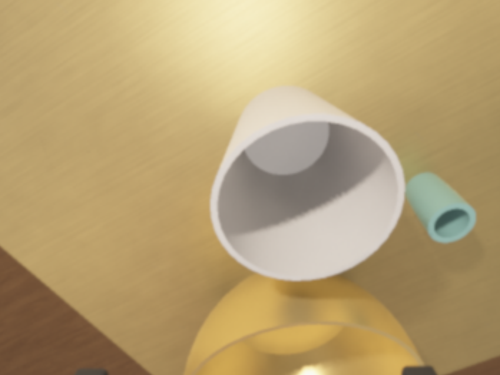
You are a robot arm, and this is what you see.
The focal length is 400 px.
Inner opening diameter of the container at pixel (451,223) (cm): 2.3
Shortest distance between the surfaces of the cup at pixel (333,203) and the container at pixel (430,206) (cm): 6.0
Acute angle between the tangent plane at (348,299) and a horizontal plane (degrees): 82
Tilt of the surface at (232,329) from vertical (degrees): 3
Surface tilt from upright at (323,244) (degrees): 9
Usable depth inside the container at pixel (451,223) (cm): 4.3
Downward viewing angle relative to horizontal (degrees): 61
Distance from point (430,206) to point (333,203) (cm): 7.0
